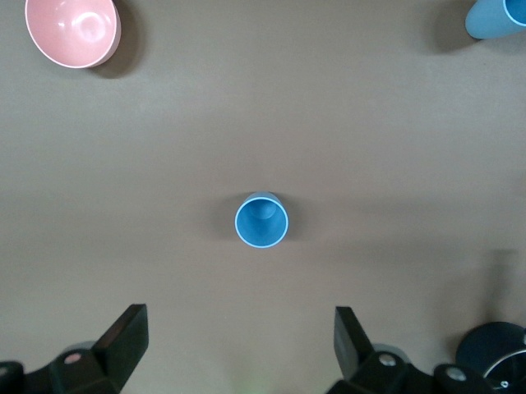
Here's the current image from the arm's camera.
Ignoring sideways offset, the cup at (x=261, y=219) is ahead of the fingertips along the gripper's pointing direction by 41.1 centimeters.
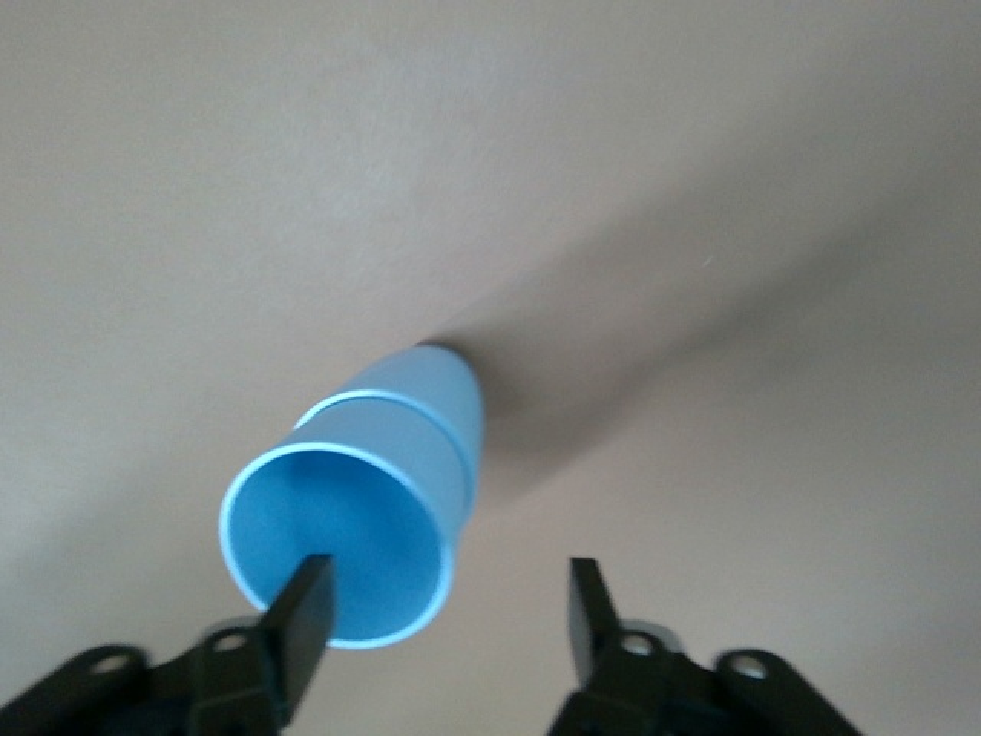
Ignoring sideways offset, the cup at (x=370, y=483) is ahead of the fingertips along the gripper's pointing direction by 8.7 centimeters.
